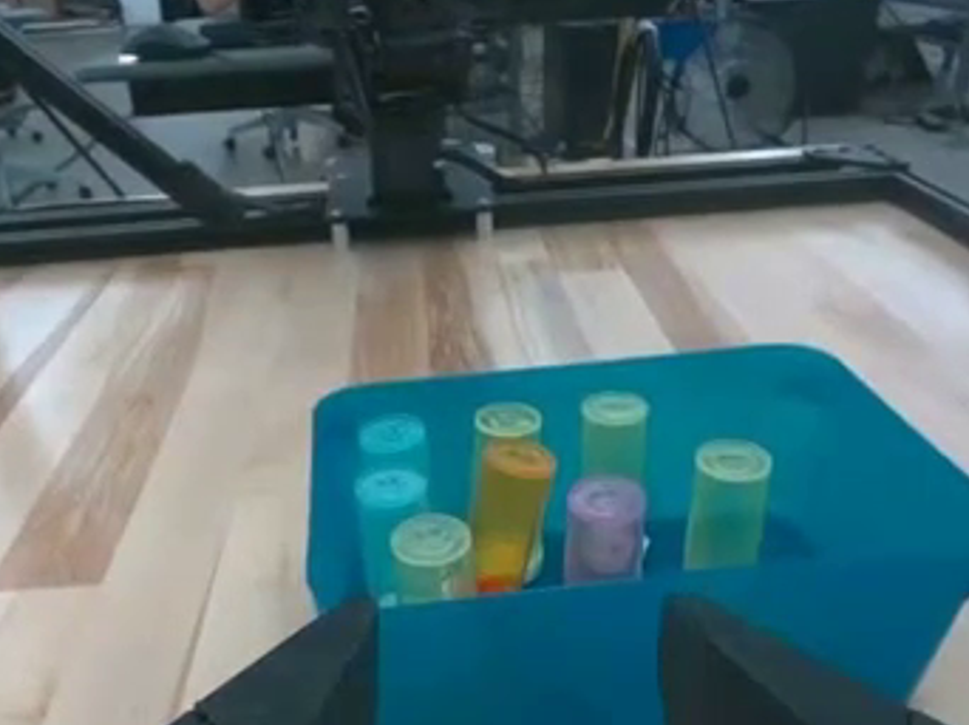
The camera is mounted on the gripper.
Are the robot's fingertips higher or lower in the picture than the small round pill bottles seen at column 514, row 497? lower
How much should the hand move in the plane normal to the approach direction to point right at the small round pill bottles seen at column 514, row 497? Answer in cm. right 1.3 centimeters; down 5.2 centimeters
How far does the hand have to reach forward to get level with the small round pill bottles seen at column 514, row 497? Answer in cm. 17.2 centimeters
